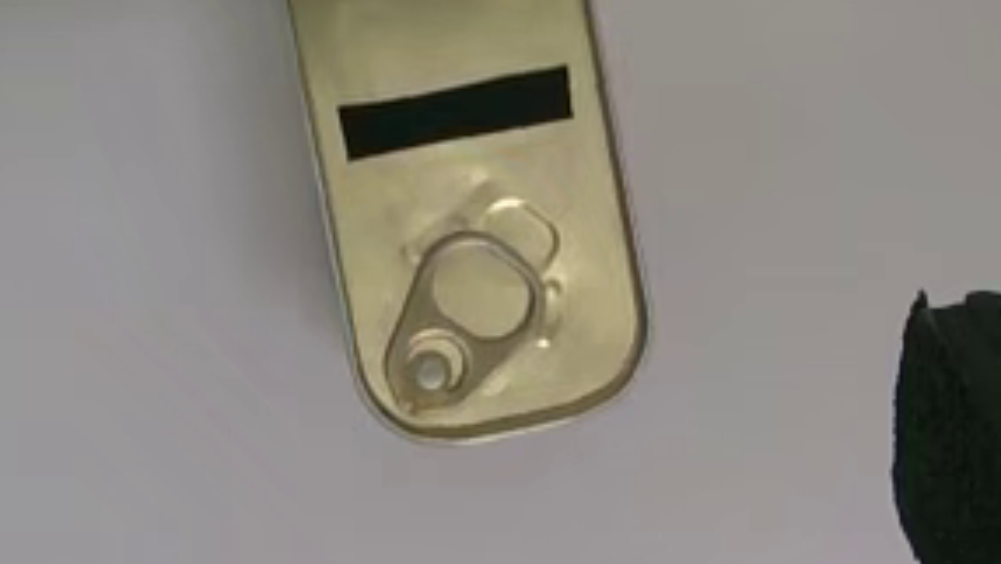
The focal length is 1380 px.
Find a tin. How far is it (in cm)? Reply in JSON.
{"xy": [453, 8], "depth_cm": 25.2}
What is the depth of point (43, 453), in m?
0.28
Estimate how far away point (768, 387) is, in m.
0.31
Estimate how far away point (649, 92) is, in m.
0.31
